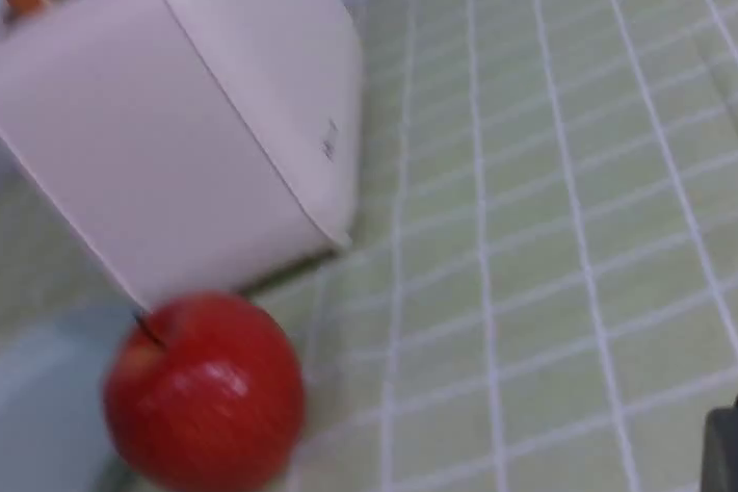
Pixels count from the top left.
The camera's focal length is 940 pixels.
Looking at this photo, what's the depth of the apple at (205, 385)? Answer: 365 mm
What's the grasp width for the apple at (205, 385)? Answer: 81 mm
